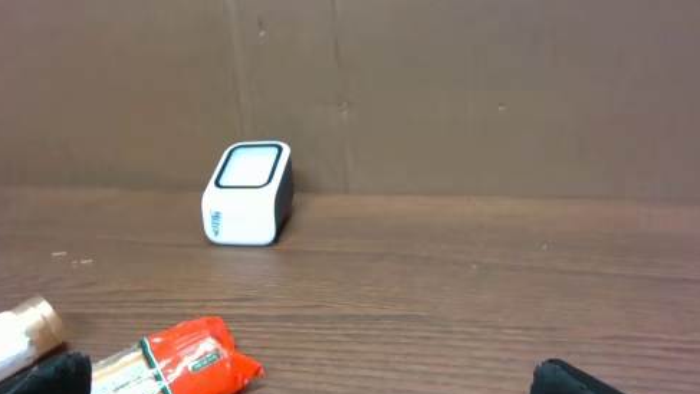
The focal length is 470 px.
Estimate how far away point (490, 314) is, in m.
0.39
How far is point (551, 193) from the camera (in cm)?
57.5
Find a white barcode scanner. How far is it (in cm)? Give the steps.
Pixel: (249, 189)
Opposite edges: (204, 193), (292, 193)
Apparent size = 292 − 204 = 88 px
Physical size ≈ 10.6 cm
Depth = focal length × physical size ÷ apparent size = 470 × 10.6 ÷ 88 = 56.6 cm
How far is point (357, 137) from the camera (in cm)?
62.5
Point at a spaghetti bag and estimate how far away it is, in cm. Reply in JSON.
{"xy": [173, 376], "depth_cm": 31.7}
